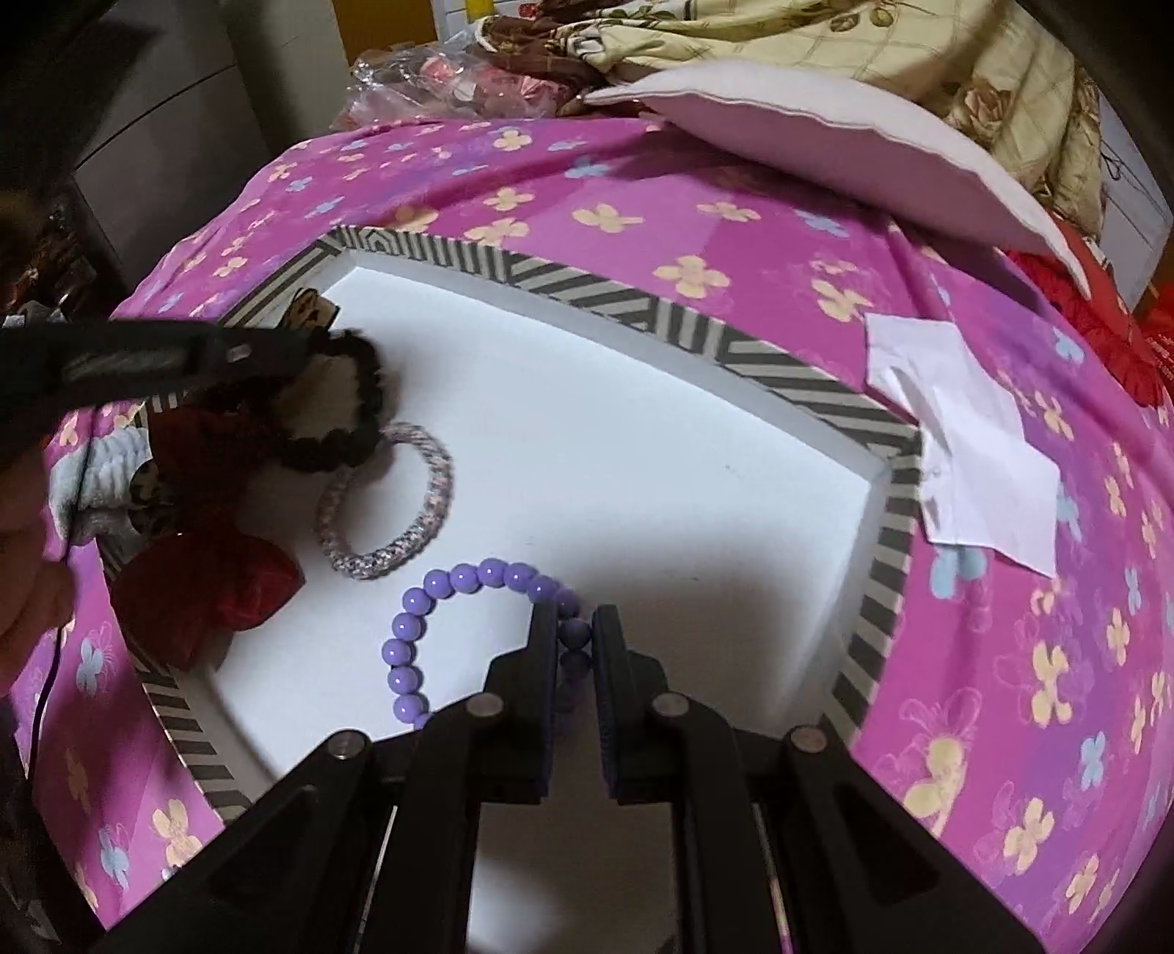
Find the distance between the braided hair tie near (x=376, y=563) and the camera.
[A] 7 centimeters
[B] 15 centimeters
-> B
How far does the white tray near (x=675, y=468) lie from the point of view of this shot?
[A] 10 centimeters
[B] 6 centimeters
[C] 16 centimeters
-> C
